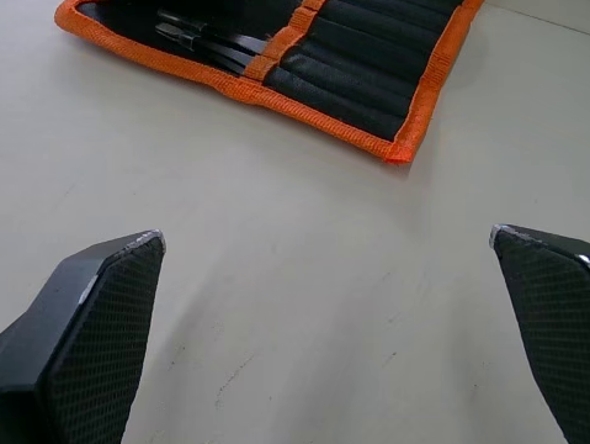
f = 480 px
depth reading for the spot at pixel <418, 223>: 155 mm
range to the spot at pixel <286, 375>: 124 mm
the spot at pixel <182, 306> to the spot at pixel <286, 375> straight line: 34 mm
farther from lens, the spot at pixel <99, 216> or the spot at pixel <112, 321>: the spot at pixel <99, 216>
the spot at pixel <564, 354> depth value: 79 mm
